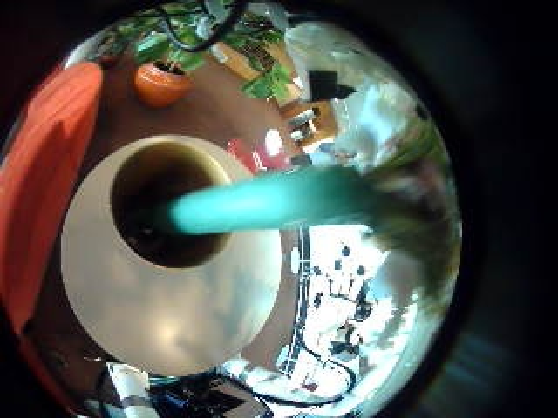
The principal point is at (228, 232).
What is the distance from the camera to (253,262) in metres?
0.551

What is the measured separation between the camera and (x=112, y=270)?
0.751ft

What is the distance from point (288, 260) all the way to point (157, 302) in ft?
8.717

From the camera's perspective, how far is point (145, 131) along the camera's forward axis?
95.1cm

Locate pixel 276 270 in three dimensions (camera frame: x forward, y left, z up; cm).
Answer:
(66.4, -26.5, -21.3)

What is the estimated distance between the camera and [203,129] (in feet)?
4.791

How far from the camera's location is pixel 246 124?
2313mm

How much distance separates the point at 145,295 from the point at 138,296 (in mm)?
18

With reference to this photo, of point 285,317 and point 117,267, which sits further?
point 285,317

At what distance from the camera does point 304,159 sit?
168.4 centimetres

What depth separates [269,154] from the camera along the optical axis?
1.194m

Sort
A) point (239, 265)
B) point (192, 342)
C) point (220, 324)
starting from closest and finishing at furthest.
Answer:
point (192, 342), point (220, 324), point (239, 265)

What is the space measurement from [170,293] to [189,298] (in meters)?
0.061

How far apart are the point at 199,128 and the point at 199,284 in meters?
1.889

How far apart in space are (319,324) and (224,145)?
3.858 meters

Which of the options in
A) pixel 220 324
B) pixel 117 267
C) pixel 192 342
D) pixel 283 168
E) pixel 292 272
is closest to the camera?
pixel 117 267

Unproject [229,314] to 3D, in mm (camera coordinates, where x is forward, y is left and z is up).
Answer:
(426, -7, -303)

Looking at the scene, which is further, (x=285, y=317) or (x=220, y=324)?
(x=285, y=317)

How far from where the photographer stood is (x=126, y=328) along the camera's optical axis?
21.6 centimetres

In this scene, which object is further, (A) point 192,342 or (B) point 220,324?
(B) point 220,324

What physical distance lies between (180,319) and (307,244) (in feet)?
10.837

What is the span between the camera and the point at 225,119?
6.049ft

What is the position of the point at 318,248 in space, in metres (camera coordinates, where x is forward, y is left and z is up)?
(2.727, -2.178, -0.401)
